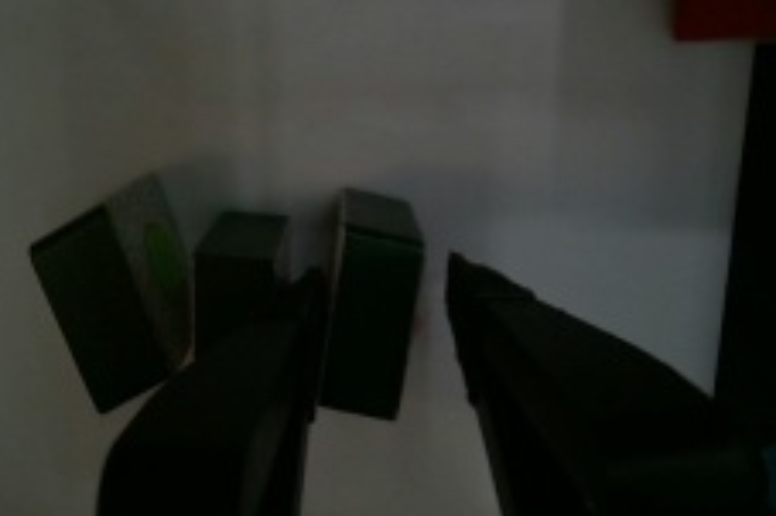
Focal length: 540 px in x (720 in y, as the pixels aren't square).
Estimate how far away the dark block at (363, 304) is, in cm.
13.2
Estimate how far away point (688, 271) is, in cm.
16.6
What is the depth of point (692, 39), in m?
0.144
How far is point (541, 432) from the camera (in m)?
0.092
